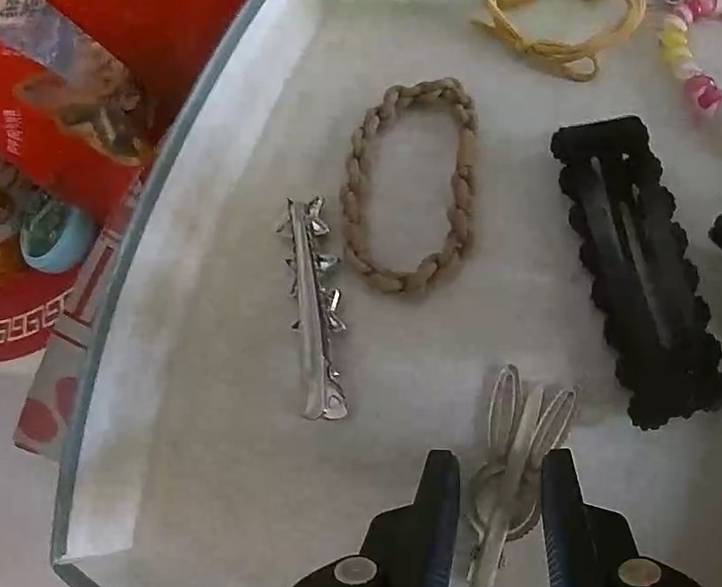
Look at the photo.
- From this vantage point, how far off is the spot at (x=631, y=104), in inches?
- About 5.6 in.
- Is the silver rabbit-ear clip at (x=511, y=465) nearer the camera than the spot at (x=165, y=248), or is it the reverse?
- I'd say the silver rabbit-ear clip at (x=511, y=465).
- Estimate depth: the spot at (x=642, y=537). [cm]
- 11.2 cm or so.
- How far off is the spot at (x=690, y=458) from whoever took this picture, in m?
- 0.113 m.
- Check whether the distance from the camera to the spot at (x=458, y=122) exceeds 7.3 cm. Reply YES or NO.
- YES
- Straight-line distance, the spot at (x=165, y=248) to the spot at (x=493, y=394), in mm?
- Around 99 mm.
